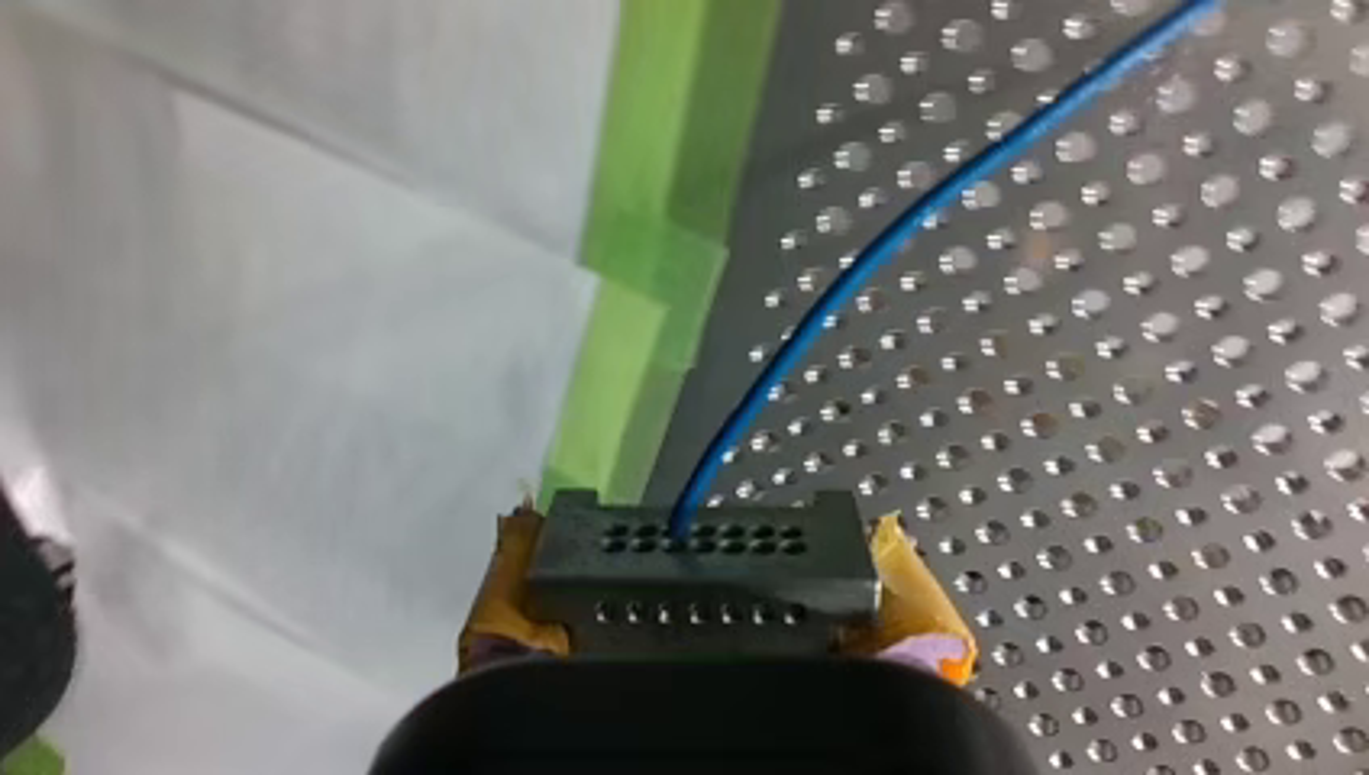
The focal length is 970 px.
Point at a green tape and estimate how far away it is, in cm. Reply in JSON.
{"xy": [692, 62], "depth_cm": 30.5}
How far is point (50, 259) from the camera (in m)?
0.45
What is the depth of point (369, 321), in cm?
38.9
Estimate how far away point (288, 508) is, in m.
0.45
